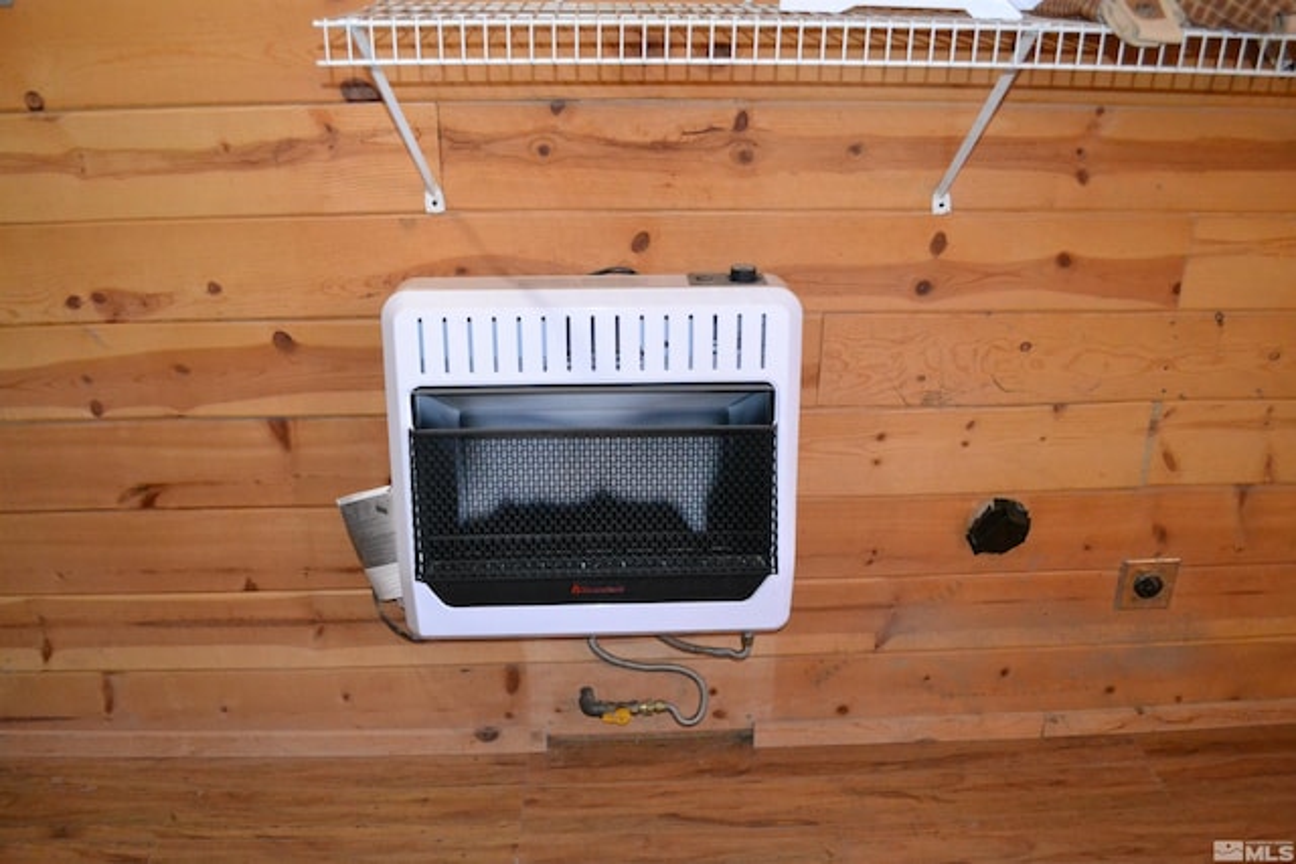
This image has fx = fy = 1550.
Please, the length of the heater vent louver located at [590, 342] (meters)? Format: JSON
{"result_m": 0.51}
How much is the width of the white heater housing located at [594, 452] (meters)? Format: JSON
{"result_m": 0.59}
Length of the black mesh screen located at [594, 512] (longest side) (meters)? Format: JSON
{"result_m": 0.53}
Jaw opening for the white shelf support bracket located at [399, 122] (meters)? Format: JSON
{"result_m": 0.02}
